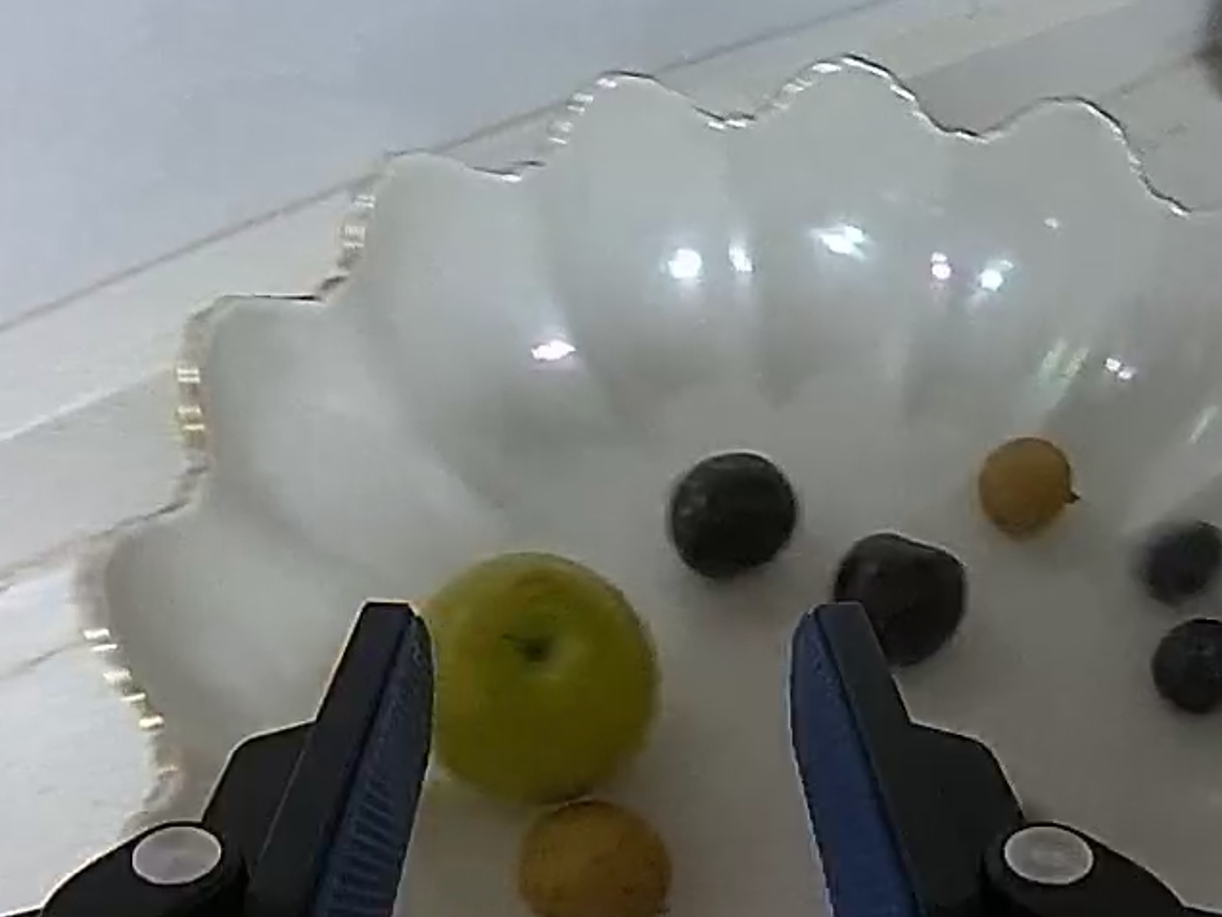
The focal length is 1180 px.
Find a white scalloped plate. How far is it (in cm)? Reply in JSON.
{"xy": [831, 282], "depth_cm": 30.5}
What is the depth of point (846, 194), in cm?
30.5
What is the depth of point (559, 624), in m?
0.208
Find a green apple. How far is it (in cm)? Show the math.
Pixel: (543, 662)
Endpoints: (534, 553), (552, 802)
Span in the image = √((552 - 534)² + (802 - 553)²) = 250 px
True span ≈ 4.7 cm
Distance = focal length × true span / span in the image = 1180 × 4.7 / 250 = 22.2 cm
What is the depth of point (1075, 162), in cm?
29.0
